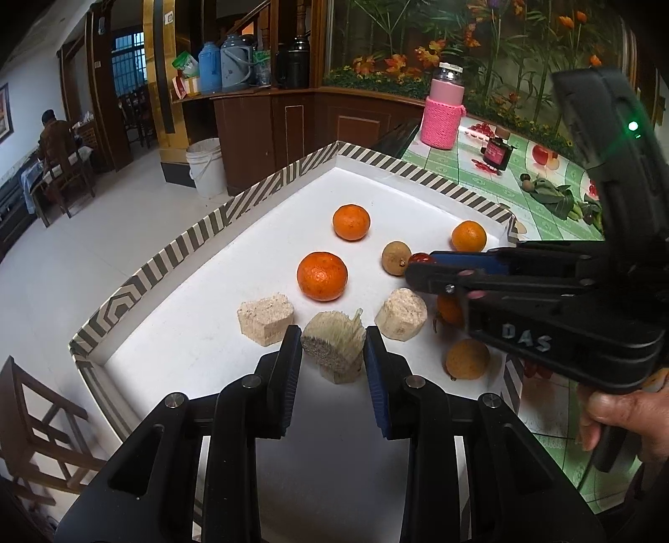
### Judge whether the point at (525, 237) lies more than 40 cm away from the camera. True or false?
false

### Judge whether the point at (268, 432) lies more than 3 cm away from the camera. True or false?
true

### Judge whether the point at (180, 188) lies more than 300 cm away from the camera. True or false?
false

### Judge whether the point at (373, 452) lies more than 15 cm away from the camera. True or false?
false

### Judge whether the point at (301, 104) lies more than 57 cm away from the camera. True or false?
true

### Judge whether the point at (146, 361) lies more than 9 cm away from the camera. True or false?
true

